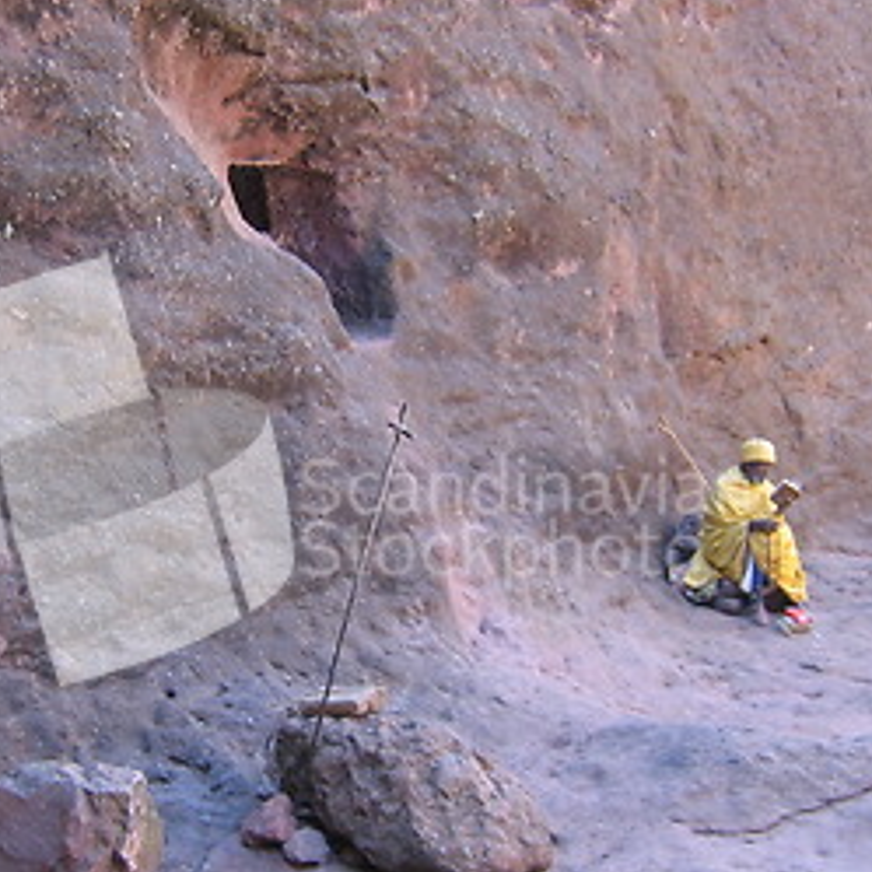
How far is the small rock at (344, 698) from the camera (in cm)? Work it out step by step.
Edge pixels: (295, 703), (386, 699)
Actual size ~ 29.2 cm
Apparent size = sqrt((386 - 295)**2 + (703 - 699)**2) = 91 px
Focal length ~ 1640 px
Depth = focal length * actual size / apparent size = 1640 * 29.2 / 91 = 526.2 cm
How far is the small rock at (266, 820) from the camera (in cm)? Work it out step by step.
Edge pixels: (242, 824), (299, 824)
Actual size ~ 17.5 cm
Apparent size = 299 - 242 = 57 px
Depth = focal length * actual size / apparent size = 1640 * 17.5 / 57 = 503.5 cm
